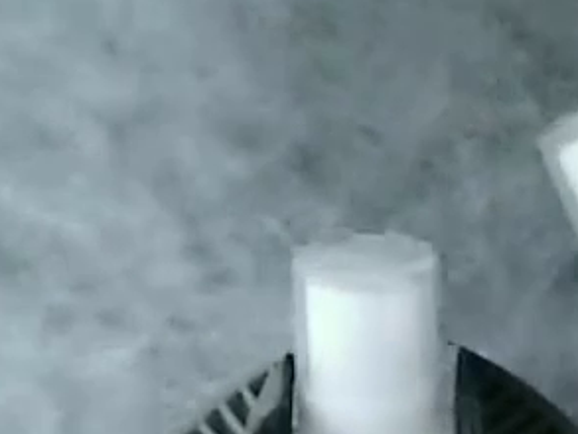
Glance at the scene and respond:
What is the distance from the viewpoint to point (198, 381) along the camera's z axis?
153mm

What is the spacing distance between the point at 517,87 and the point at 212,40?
0.155ft

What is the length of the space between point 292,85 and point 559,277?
5.3 cm

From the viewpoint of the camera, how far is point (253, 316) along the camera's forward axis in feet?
0.490

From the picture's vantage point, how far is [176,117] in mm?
144

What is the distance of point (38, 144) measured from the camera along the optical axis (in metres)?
0.147

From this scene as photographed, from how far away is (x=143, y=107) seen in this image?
0.471 ft

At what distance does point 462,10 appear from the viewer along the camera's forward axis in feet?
0.446

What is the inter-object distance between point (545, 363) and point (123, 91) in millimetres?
81

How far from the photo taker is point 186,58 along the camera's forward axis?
0.141 metres

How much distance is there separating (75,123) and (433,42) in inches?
2.22

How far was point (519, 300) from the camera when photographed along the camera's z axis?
14.4 centimetres

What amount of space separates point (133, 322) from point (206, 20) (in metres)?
0.050

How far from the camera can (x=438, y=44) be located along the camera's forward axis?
0.138 metres

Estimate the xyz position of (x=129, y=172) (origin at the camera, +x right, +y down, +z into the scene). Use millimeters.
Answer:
(-25, -7, 146)

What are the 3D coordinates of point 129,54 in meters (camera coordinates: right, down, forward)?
(-0.024, -0.024, 0.142)

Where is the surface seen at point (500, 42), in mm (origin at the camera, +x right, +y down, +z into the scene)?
(32, -27, 136)
